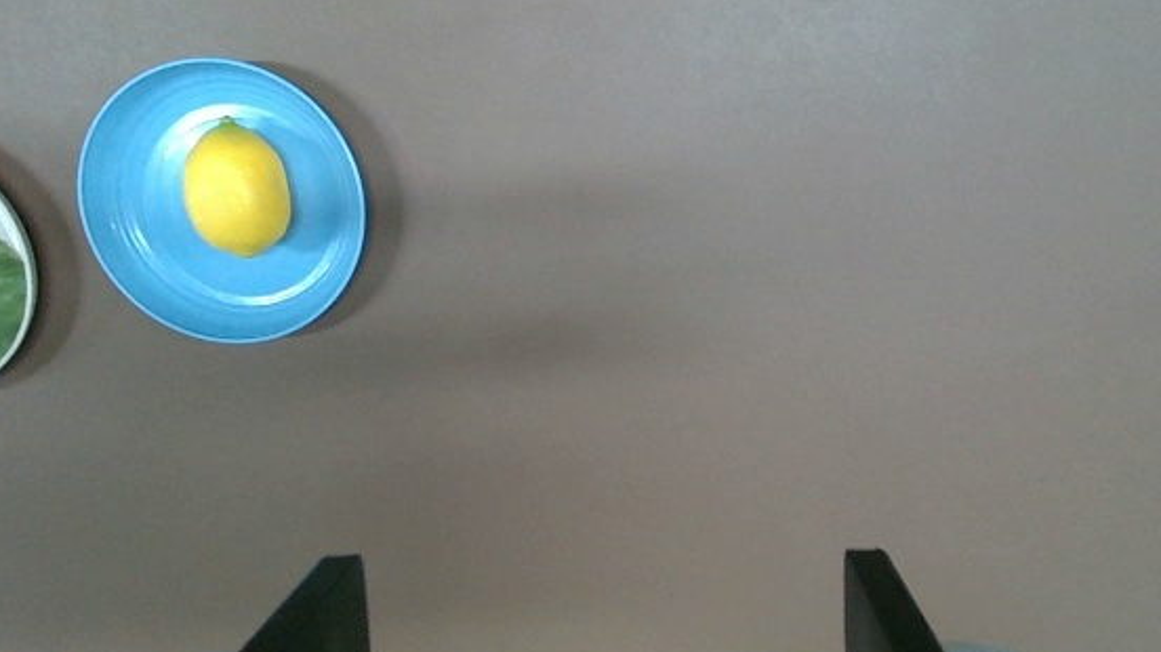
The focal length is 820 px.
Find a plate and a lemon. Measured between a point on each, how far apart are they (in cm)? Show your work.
Plate: at (131, 232), depth ≈ 56.5 cm
Lemon: at (236, 190), depth ≈ 51.5 cm
Difference in the image plane ≈ 10.4 cm
Depth difference = 56.5 − 51.5 = 5.0 cm
Total distance = √(difference in the image plane² + depth difference²) = √(10.4² + 5.0²) = 11.5 cm
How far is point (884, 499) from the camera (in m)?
0.618
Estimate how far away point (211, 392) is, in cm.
60.7
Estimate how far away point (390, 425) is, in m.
0.611
